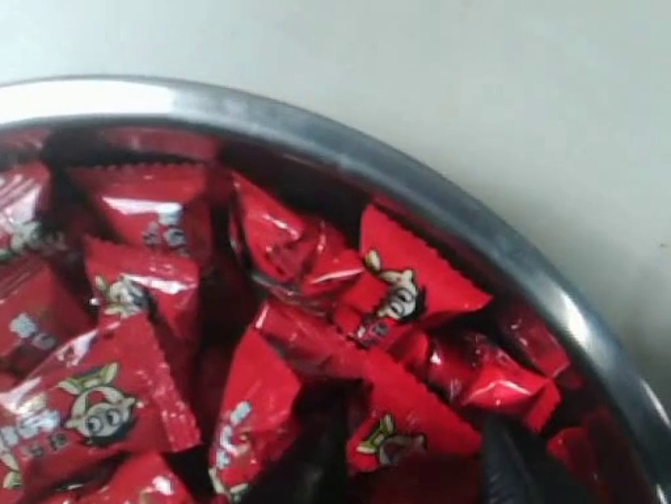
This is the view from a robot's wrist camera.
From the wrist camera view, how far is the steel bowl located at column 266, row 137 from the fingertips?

approx. 6.5 centimetres

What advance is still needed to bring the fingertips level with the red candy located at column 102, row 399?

approx. 1.4 centimetres

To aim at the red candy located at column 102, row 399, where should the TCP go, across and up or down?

left: 6.2 centimetres and up: 0.5 centimetres

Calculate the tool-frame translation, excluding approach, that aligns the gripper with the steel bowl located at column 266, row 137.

left: 2.7 centimetres and up: 5.6 centimetres

